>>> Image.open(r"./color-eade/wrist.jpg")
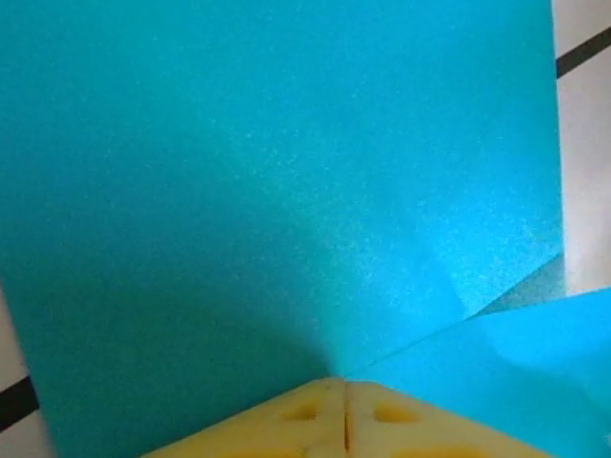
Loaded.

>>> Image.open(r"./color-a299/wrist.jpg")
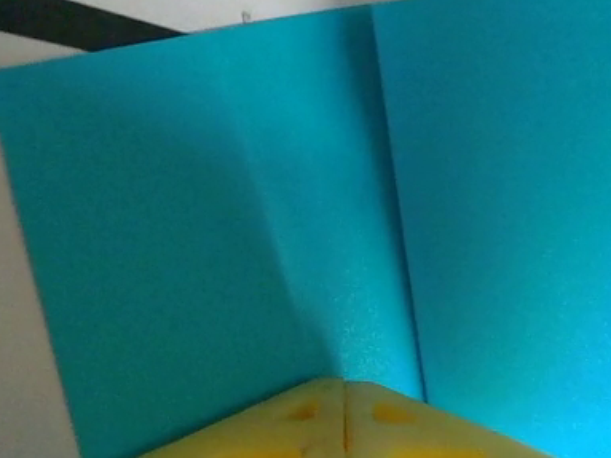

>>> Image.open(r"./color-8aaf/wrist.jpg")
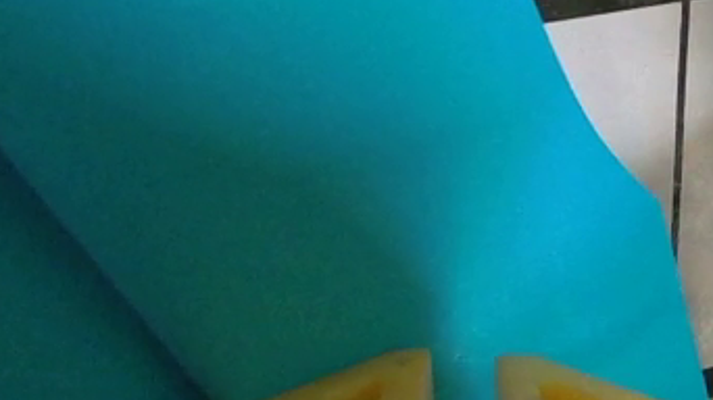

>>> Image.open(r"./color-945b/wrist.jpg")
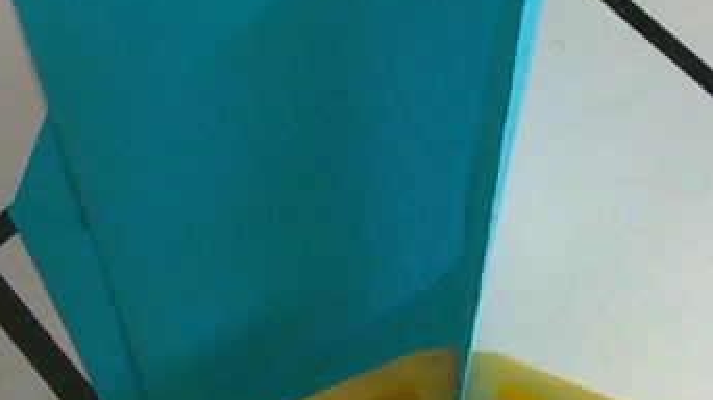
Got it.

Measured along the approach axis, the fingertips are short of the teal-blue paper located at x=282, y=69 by four centimetres.
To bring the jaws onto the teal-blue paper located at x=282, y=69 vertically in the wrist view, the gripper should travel two centimetres up.
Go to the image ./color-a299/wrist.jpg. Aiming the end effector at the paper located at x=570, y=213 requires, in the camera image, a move up.
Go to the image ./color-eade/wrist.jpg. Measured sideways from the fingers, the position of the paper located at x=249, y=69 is one centimetre to the left.
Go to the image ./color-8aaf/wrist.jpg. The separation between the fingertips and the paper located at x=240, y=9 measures five centimetres.
